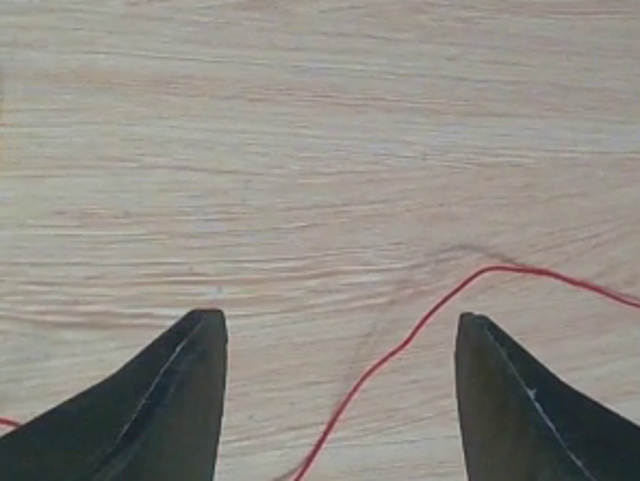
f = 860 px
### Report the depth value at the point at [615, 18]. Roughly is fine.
It's about 39 centimetres away.

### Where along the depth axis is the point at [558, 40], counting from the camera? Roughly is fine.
About 38 centimetres.

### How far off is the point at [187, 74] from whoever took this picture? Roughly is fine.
That's 33 centimetres.

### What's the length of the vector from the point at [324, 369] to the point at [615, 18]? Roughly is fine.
Looks like 21 centimetres.

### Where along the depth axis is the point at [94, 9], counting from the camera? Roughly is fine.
31 centimetres from the camera.

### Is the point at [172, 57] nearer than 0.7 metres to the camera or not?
Yes

